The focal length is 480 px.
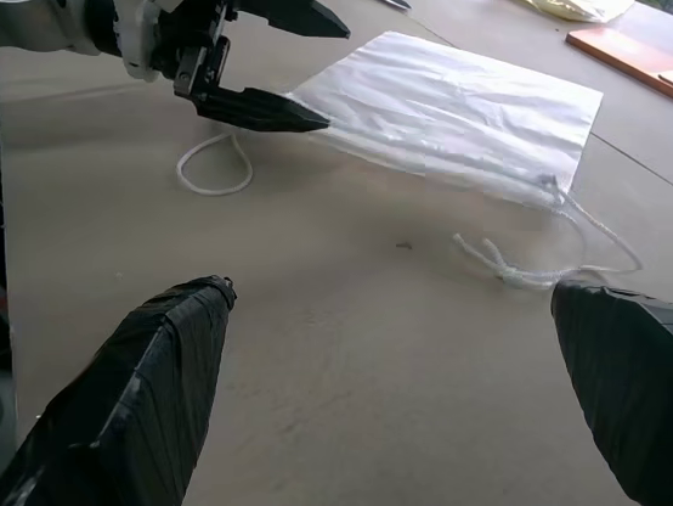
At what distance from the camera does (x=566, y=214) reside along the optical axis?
269 millimetres

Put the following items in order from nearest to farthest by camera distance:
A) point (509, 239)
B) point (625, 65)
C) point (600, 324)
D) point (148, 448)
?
point (148, 448) < point (600, 324) < point (509, 239) < point (625, 65)

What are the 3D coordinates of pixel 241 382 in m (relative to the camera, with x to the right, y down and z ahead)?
(-0.036, 0.049, 0.181)

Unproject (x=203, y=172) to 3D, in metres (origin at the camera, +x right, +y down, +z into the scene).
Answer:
(-0.075, -0.046, 0.272)

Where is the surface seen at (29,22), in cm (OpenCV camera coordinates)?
(-16.5, -12.4, 25.4)

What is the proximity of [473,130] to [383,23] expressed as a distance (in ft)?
0.696

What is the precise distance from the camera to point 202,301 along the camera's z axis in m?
0.087

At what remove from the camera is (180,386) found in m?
0.074

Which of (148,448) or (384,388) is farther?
(384,388)

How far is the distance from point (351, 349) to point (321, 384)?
0.020 metres

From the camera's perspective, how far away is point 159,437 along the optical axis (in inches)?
2.60

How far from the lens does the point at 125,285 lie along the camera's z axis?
210 mm

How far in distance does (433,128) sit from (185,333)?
0.903 feet

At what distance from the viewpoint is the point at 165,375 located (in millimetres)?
69

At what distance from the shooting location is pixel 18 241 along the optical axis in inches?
8.80

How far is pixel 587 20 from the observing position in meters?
0.524

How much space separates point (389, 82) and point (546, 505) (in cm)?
29.8

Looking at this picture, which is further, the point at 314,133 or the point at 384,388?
the point at 314,133

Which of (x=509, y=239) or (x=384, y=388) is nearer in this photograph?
(x=384, y=388)

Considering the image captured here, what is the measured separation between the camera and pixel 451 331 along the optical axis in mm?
205

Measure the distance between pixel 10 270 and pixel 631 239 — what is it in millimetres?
312

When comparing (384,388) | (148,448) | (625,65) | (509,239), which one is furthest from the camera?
(625,65)

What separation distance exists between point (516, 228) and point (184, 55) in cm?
20.3
